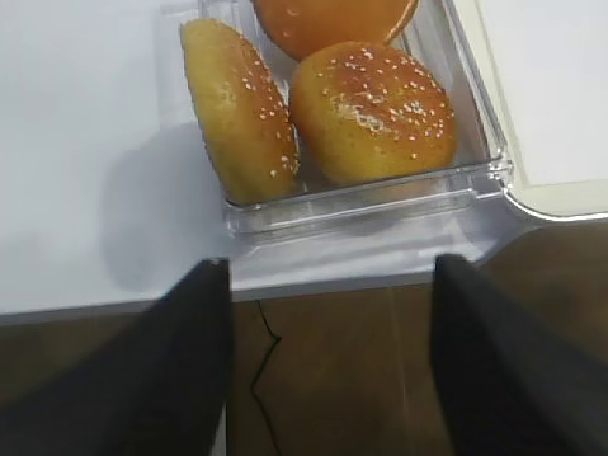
Estimate the distance from the camera to the spot at 349,76. Use cm. Format: JSON -> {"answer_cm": 30.0}
Can you tell if the spot at 234,55 is closer to the camera than the spot at 32,375? Format: JSON -> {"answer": true}
quick q: the spot at 198,24 under 13cm from the cam? Format: JSON -> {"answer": false}
Distance of the spot at 521,125 from the lens (cm)? Format: JSON -> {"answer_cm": 34.6}
What distance separates the spot at 90,248 from the camera (cm)? Format: JSON -> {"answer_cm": 33.3}
From where this photo was taken, how far away is the spot at 580,28 (cm)? Format: JSON -> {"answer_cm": 37.1}
Could you tell me how far apart the spot at 349,76 and the spot at 521,125 really are (cm)? Format: JSON -> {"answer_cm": 11.2}
distance the spot at 234,55 and the spot at 580,28
Use cm. Format: JSON -> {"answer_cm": 23.1}
